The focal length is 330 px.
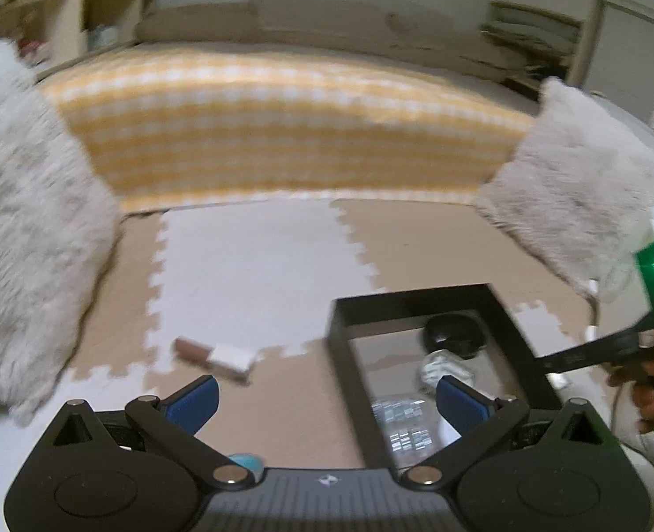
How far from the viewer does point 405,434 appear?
266 millimetres

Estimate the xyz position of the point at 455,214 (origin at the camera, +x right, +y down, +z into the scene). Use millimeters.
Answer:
(258, -108, 624)

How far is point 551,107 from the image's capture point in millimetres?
506

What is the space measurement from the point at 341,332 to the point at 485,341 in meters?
0.19

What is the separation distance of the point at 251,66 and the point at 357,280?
1.107 ft

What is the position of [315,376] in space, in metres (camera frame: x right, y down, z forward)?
(-0.012, 0.111, 0.319)

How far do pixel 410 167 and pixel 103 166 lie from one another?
0.52 meters

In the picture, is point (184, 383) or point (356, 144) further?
point (356, 144)

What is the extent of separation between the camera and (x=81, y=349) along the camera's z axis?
0.29 meters

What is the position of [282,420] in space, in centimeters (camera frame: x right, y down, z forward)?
(-4.2, 14.1, 27.9)

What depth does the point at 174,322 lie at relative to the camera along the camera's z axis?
34.1cm

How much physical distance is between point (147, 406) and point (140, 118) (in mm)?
428

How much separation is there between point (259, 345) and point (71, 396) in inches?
8.69

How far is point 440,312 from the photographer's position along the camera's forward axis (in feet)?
1.22

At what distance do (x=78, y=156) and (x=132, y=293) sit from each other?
0.20 metres

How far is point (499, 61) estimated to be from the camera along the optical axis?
5.131 feet

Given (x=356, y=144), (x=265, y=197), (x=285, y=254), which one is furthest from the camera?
(x=265, y=197)

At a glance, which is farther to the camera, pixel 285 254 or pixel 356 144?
pixel 356 144

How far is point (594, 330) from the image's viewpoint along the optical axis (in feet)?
1.34

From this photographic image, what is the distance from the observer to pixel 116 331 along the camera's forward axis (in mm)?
315

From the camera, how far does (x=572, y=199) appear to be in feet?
1.56

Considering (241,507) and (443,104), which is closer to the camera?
(241,507)

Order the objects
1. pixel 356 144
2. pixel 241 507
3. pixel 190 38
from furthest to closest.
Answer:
pixel 190 38 > pixel 356 144 > pixel 241 507
